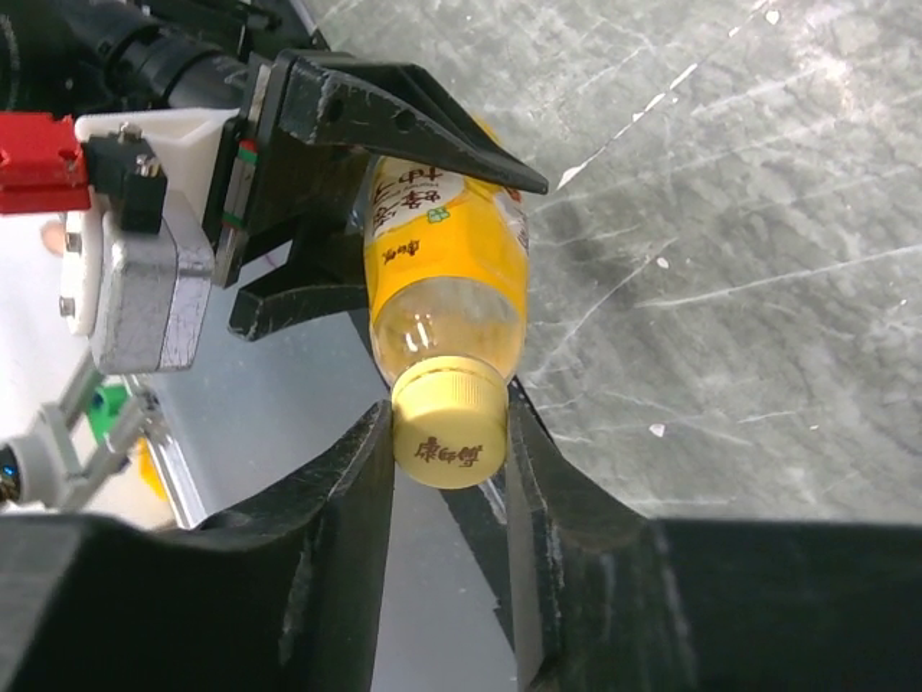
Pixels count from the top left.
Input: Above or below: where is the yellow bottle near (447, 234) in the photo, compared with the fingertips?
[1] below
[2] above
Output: [2] above
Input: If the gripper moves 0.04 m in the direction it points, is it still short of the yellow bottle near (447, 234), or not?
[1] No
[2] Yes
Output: [2] Yes
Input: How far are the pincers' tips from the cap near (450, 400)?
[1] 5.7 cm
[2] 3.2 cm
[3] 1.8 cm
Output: [3] 1.8 cm
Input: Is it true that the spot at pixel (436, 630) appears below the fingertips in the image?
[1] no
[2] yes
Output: [2] yes
